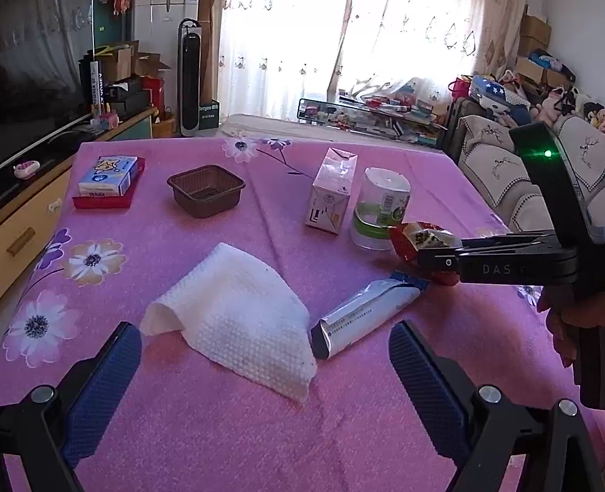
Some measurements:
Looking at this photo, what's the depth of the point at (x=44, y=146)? 117.1 cm.
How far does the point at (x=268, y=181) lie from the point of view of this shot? 41.3 cm.
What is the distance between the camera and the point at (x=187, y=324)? 19.7 cm.
